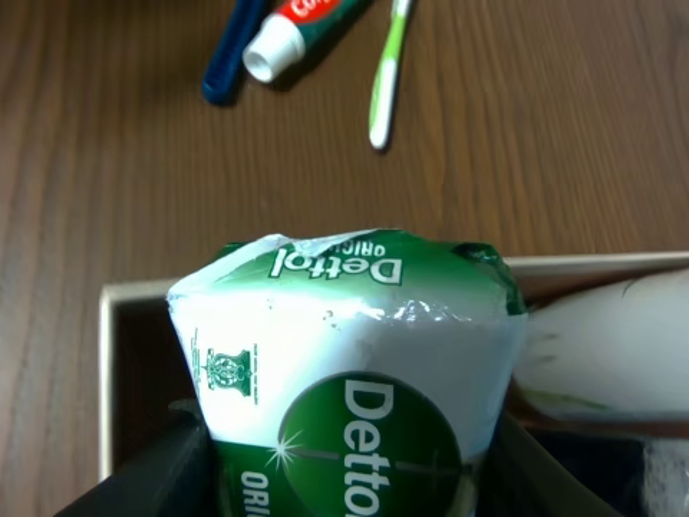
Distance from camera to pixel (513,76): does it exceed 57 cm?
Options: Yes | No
No
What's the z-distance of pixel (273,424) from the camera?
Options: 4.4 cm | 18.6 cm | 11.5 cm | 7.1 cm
7.1 cm
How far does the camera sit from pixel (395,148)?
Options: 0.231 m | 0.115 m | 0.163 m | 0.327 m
0.231 m
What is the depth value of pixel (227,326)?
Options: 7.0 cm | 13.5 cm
7.0 cm
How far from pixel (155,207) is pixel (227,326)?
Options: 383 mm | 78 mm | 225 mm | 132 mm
132 mm
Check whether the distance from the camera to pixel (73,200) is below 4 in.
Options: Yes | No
No
